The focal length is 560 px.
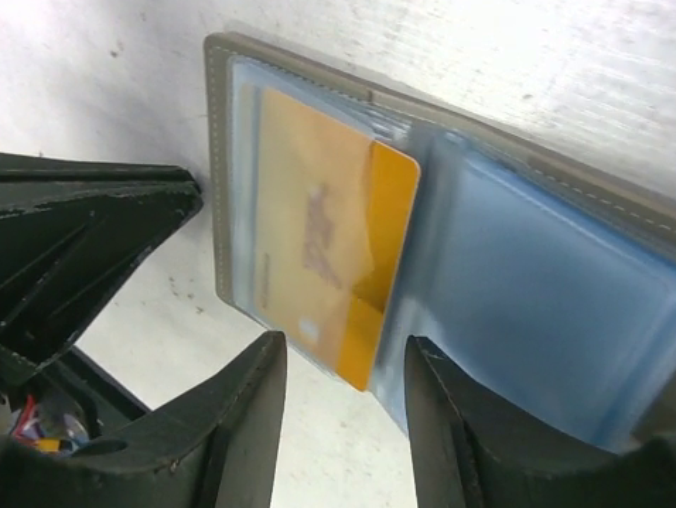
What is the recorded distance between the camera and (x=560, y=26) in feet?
0.372

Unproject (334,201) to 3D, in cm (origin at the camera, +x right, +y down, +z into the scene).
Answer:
(-0.1, -1.5, 15.8)

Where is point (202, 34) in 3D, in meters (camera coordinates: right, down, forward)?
(-0.042, -0.068, 0.176)

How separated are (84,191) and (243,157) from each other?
0.051 metres

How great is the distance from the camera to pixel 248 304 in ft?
0.682

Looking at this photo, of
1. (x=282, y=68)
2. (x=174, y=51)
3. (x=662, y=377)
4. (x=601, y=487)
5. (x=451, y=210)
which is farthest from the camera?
(x=174, y=51)

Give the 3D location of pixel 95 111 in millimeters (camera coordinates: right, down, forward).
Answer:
(-99, -58, 231)

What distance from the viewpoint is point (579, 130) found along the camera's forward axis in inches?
4.71

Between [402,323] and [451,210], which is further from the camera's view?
[402,323]

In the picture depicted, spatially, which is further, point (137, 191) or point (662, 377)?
point (137, 191)

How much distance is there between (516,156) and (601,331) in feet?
0.141

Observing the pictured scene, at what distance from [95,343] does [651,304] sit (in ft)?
1.051

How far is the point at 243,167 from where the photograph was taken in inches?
7.01

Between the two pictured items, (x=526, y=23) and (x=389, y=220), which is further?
(x=389, y=220)

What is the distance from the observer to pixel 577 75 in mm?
115

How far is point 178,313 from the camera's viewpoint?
263 millimetres

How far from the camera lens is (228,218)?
0.636 feet

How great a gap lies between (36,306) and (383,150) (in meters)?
0.124

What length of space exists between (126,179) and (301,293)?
71 millimetres

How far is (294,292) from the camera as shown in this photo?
186 mm

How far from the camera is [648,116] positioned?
11.0 centimetres

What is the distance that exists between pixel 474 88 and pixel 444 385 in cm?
7.0

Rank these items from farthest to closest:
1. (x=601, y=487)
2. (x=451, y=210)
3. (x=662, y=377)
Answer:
(x=451, y=210)
(x=662, y=377)
(x=601, y=487)
